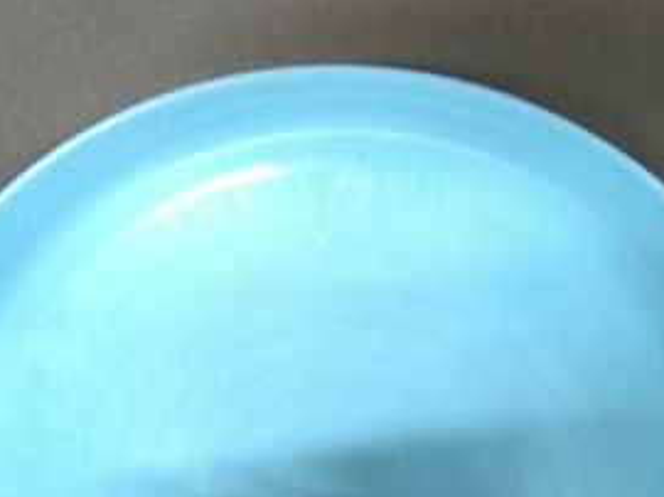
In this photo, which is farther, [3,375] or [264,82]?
[3,375]

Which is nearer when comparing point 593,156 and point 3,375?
point 593,156

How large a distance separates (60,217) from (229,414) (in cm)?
5.0

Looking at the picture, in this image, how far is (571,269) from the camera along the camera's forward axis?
0.586 feet

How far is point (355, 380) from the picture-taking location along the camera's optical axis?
190 millimetres

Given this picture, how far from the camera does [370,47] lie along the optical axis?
18.5 cm

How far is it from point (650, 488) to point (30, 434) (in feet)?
0.416

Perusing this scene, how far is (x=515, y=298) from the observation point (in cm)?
18.2

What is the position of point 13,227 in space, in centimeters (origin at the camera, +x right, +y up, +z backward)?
(-5.7, 0.3, -17.9)

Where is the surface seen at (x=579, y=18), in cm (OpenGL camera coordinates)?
(4.6, 4.3, -18.0)

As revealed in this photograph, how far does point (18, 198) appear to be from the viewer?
176mm

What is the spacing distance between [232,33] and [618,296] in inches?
3.47

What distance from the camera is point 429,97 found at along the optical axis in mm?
169

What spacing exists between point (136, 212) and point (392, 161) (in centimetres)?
4.9

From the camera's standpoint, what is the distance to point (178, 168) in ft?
0.592

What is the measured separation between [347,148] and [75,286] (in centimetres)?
5.9

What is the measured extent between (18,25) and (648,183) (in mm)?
120

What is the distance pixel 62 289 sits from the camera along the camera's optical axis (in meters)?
0.188

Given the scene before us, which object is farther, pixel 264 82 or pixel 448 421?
pixel 448 421

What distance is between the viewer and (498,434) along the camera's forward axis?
189 mm

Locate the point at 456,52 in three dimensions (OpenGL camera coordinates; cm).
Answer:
(2.4, 3.6, -18.3)
